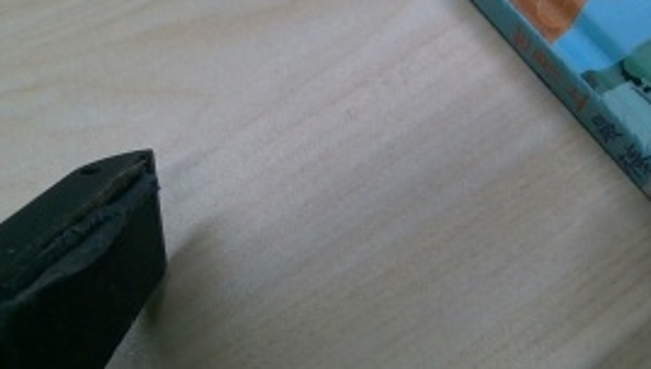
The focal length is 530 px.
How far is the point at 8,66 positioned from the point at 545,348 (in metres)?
0.130

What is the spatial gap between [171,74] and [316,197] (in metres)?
0.046

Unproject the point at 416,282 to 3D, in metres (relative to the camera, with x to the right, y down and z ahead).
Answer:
(0.017, 0.018, 0.098)

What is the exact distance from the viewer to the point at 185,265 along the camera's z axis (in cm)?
10.4

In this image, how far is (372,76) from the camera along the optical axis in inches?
4.55

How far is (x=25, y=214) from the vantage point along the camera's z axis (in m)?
0.070

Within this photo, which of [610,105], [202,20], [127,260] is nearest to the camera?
[127,260]

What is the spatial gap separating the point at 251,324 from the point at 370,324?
0.071 ft

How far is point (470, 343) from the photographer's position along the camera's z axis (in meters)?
0.093

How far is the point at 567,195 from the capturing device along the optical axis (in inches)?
3.97

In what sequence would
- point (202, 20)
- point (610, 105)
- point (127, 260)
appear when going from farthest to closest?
point (202, 20), point (610, 105), point (127, 260)

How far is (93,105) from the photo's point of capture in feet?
0.394

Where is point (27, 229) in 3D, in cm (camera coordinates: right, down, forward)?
(-3.5, 0.5, 6.7)

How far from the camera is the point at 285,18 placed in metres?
0.124

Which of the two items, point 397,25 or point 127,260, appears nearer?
point 127,260

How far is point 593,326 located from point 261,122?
0.076m

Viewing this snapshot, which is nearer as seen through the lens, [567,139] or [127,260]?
[127,260]

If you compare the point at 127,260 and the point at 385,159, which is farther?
the point at 385,159

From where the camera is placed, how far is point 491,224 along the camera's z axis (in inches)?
3.96

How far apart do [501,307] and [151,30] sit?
0.099m

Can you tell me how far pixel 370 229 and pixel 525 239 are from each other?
0.030m

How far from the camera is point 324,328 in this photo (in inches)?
3.83

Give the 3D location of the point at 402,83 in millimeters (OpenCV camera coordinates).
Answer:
(17, -22, 114)
